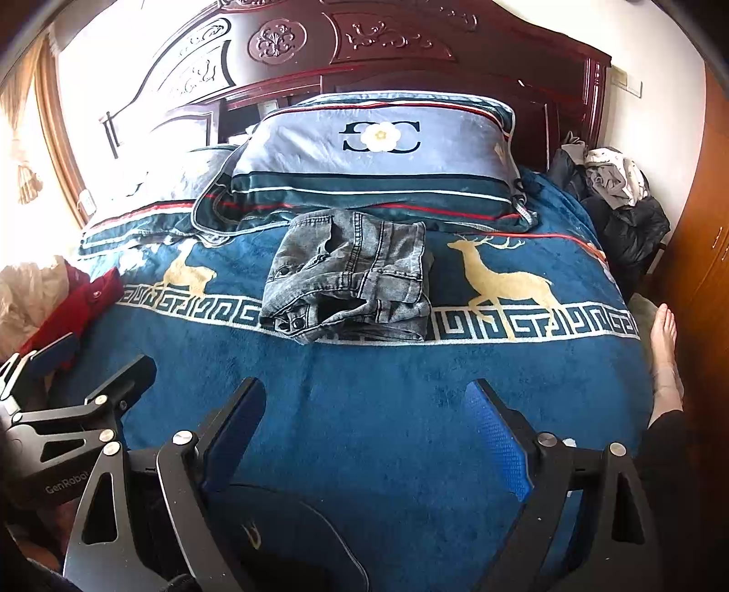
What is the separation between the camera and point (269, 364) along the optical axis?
0.33 metres

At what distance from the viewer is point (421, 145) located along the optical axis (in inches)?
20.19

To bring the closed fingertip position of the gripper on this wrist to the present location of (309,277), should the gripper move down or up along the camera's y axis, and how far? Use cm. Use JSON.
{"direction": "up", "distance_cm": 6.8}

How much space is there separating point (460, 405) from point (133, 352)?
1.616ft

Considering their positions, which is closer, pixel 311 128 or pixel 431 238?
pixel 431 238

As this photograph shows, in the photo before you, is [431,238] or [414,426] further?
[431,238]

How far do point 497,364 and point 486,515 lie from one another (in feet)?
0.59

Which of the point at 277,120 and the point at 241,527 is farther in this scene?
the point at 277,120

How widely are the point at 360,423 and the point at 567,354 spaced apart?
28.3 cm

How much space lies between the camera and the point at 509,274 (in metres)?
0.40

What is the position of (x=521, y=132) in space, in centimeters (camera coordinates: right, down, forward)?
(43.5, -46.9, 57.1)

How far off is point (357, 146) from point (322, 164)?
8.6 cm

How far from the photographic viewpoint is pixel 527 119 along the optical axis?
550 mm

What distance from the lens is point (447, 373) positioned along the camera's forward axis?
30.9 cm

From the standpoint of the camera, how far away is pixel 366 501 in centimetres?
21.8

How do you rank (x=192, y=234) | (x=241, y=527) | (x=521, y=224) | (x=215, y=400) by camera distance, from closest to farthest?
(x=241, y=527) → (x=215, y=400) → (x=521, y=224) → (x=192, y=234)

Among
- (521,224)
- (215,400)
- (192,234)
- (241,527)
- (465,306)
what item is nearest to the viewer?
(241,527)

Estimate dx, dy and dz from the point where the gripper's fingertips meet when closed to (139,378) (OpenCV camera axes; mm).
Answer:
(-119, 3, -20)

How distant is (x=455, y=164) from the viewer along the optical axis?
48.9 cm

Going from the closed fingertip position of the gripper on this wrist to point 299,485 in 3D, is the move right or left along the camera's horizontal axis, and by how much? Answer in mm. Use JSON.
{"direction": "left", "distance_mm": 64}

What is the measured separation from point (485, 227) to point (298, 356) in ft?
1.30

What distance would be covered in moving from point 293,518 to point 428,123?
2.337 ft

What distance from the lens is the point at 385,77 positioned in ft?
1.92

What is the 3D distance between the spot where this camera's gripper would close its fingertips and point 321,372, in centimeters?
20.4

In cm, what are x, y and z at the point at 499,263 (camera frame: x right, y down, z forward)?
(22.6, -6.7, 42.2)

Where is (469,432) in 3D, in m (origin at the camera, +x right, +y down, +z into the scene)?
(0.112, 0.134, 0.256)

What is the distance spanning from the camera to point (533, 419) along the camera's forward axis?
9.92 inches
